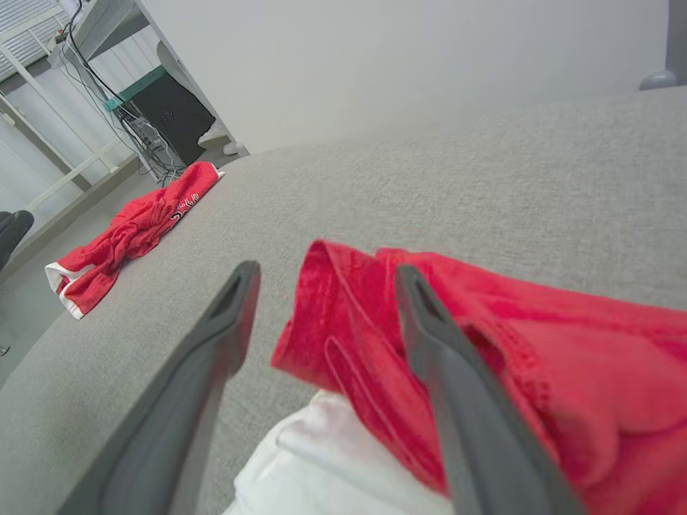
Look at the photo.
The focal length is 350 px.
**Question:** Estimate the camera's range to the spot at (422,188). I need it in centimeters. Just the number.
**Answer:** 25.7

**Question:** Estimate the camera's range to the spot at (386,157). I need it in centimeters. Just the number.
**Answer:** 32.4

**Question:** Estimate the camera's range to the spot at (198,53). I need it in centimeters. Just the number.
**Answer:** 84.3

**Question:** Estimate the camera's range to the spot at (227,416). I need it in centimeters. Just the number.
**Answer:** 18.8

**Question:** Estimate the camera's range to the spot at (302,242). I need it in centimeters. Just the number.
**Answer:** 27.0

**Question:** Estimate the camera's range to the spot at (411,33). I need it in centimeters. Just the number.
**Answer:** 56.0

